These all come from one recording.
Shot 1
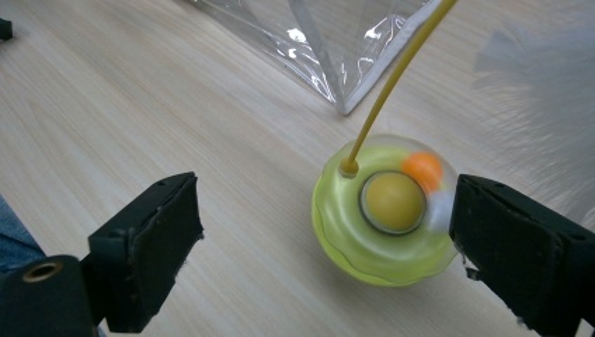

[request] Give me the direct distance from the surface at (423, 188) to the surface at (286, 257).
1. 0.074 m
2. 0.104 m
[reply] 2
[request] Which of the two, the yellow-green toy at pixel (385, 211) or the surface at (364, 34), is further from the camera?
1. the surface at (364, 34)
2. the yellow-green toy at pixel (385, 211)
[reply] 1
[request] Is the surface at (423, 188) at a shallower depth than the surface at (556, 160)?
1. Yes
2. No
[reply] 1
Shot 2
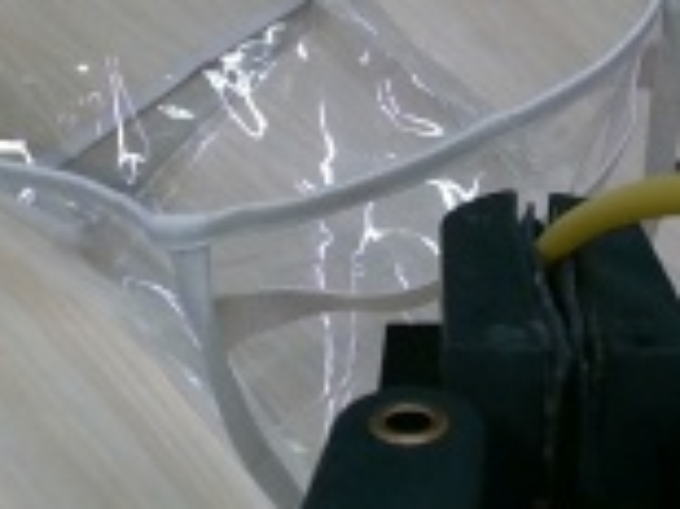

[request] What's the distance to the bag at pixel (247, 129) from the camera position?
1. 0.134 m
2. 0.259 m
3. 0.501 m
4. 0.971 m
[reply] 3
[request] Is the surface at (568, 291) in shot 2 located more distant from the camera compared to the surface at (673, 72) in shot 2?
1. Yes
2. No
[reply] 2
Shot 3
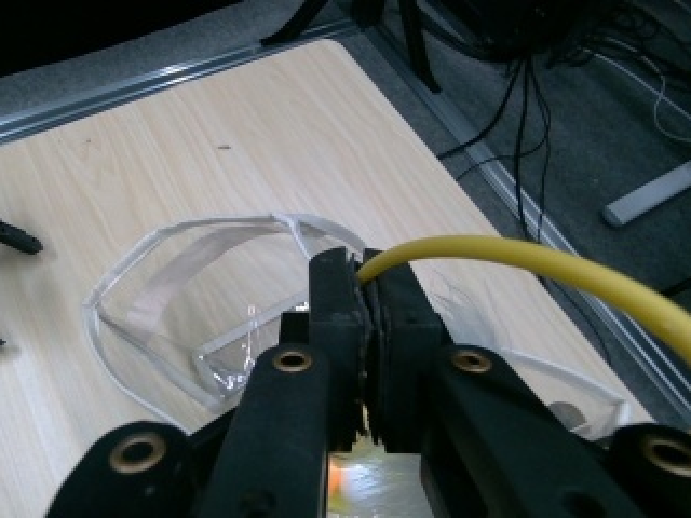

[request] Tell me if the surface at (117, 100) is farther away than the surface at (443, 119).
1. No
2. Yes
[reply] 1
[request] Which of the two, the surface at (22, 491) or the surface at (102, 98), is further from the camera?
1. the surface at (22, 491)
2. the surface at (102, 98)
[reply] 2
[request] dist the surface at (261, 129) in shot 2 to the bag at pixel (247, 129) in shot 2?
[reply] 0.007 m
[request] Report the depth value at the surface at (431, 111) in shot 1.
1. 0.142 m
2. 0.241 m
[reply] 2
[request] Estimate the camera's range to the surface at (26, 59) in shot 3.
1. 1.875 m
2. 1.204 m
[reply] 2
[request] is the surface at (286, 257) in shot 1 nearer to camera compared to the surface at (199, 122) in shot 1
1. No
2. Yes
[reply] 2
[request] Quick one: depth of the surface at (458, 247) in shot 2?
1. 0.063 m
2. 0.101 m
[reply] 2
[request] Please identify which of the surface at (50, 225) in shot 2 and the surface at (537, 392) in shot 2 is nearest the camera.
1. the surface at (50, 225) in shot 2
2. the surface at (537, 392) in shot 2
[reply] 2
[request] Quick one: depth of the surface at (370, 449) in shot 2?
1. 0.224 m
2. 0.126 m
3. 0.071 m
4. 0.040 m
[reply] 3
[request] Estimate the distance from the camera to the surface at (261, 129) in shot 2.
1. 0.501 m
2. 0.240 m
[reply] 1
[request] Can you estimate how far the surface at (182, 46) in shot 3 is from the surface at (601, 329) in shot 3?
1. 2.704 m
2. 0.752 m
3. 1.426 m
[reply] 3
